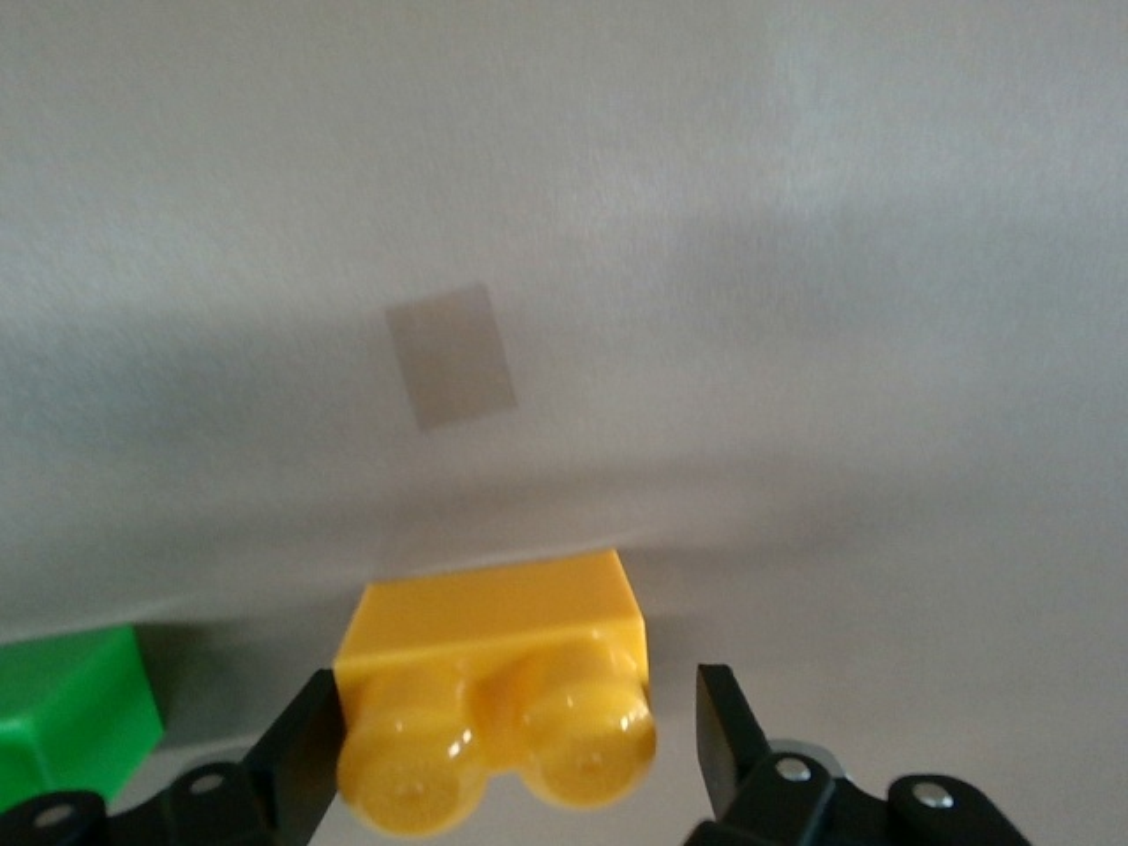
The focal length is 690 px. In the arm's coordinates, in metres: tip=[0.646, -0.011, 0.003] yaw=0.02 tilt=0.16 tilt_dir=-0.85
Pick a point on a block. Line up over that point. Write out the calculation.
Block: pixel (476, 674)
Where the gripper would land: (526, 688)
Offset right in the picture ≈ -0.011 m
Offset up in the picture ≈ 0.018 m
Picture right, in the arm's axes = (cos(yaw), sin(yaw)) = (cos(0.02), sin(0.02)) = (1.000, 0.020)
Picture up, in the arm's axes = (-sin(yaw), cos(yaw)) = (-0.020, 1.000)
Move = offset right × picture right + offset up × picture up = -0.011 × (1.000, 0.020) + 0.018 × (-0.020, 1.000) = (-0.011, 0.018) m
New position = tip + move = (0.646, -0.011) + (-0.011, 0.018) = (0.635, 0.007) m
Distance to move = √((-0.011)² + 0.018²) = 0.021 m
Lined up before the move (within 0.02 m)? 0.021 ≥ 0.02, so no
